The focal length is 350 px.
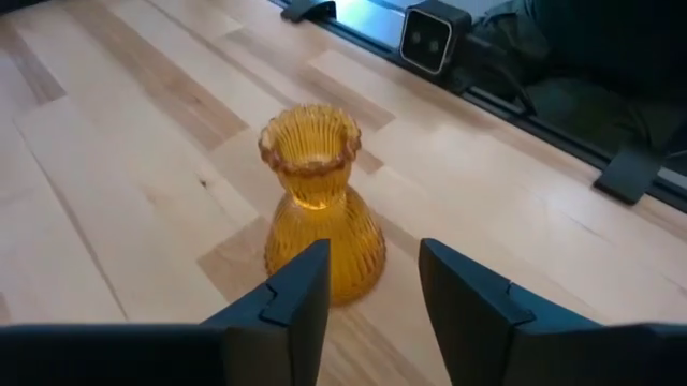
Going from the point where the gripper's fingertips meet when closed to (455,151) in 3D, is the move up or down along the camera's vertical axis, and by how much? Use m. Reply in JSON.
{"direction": "up", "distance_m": 0.053}

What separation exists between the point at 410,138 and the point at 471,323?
0.210 metres

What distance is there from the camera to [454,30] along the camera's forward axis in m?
0.269

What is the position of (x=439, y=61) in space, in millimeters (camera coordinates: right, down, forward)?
(79, -114, 291)

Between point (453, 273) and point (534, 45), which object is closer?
point (453, 273)

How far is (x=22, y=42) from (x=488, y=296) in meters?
0.524

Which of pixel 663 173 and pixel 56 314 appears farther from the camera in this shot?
pixel 663 173

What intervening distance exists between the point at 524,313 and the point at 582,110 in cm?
69.6

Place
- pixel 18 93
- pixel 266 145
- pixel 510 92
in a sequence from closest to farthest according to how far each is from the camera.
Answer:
pixel 266 145, pixel 510 92, pixel 18 93

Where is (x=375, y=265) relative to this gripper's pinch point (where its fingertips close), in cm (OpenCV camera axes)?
(0.6, 1.9, 8.3)

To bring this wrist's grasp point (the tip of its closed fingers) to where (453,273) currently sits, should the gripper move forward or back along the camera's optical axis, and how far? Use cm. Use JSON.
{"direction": "back", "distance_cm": 2.9}

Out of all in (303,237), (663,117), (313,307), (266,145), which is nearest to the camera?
(313,307)

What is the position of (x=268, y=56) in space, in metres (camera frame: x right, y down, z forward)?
(-0.077, -0.141, 0.347)

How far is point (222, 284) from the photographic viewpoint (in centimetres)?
20.0

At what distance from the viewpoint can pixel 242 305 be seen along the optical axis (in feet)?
0.213

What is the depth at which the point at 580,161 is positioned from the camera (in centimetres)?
24.9

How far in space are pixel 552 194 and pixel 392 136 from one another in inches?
4.67

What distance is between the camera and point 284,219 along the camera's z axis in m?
0.170

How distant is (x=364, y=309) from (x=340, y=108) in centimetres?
17.1

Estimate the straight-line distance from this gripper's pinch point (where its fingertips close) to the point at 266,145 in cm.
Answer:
6.3

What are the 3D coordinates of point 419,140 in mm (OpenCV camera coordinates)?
(56, -43, 267)

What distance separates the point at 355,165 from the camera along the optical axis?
0.253 metres

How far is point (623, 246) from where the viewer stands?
20.8 cm

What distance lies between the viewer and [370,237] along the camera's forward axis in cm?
18.8

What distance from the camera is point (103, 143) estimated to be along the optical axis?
276 millimetres

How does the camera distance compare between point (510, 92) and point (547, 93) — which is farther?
point (547, 93)

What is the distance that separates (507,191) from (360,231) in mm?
119
